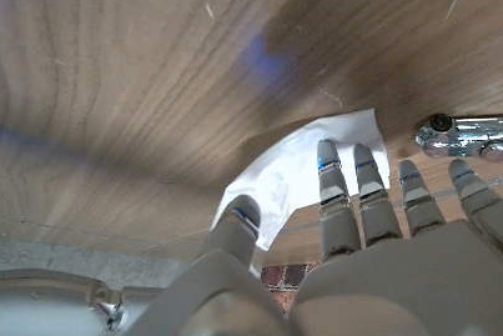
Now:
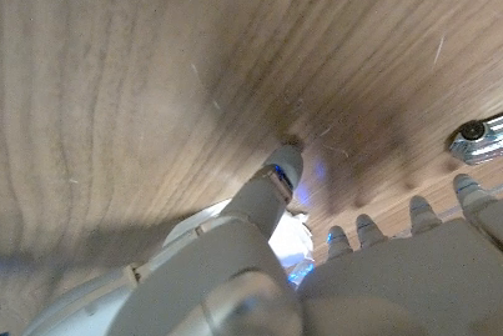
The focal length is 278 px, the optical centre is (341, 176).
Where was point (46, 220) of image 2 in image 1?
[32, 99]
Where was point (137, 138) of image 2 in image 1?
[125, 28]
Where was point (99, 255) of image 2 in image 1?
[86, 151]
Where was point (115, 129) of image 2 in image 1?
[102, 12]
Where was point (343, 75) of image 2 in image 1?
[347, 9]
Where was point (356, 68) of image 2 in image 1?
[361, 3]
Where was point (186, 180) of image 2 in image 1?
[175, 91]
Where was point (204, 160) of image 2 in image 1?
[194, 72]
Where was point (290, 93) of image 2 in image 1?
[288, 16]
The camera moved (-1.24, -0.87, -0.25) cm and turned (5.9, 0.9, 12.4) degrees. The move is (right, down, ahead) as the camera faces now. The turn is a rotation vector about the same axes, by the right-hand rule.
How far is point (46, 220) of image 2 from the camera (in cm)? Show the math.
Same point in image 1: (32, 99)
Lens distortion: small, but non-square pixels can throw off triangulation
Depth ≈ 16.6 cm
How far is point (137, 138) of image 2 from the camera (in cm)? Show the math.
Same point in image 1: (125, 28)
Lens distortion: small, but non-square pixels can throw off triangulation
Depth ≈ 12.5 cm
